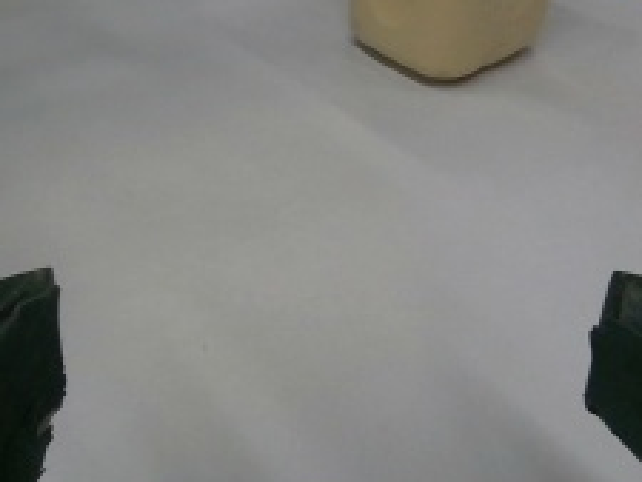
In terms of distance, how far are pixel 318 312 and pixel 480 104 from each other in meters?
0.153

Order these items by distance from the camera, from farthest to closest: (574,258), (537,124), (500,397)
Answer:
1. (537,124)
2. (574,258)
3. (500,397)

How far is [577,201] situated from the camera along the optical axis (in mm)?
260

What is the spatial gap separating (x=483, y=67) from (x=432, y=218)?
4.90 inches

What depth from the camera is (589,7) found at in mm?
387

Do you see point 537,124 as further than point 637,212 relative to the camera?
Yes

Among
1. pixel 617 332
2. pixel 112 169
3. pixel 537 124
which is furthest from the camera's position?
pixel 537 124

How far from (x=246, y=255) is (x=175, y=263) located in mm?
27

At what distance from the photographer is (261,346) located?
0.674 ft

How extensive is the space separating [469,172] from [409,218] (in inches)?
1.59

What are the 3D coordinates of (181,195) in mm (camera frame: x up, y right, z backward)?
(19, -60, -262)

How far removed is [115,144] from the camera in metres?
0.288

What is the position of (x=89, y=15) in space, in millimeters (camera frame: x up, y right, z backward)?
(144, -148, -390)

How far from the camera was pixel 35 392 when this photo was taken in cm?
7.8

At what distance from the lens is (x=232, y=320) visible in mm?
213

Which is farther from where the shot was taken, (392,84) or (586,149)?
(392,84)

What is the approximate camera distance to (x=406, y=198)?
261 mm

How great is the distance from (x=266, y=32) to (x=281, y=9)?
30mm

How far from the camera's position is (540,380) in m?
0.198

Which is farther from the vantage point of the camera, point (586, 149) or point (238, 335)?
point (586, 149)

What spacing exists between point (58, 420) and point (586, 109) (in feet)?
0.877

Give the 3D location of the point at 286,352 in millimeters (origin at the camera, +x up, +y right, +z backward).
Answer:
(-37, -12, -204)

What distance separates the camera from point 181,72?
1.102 feet
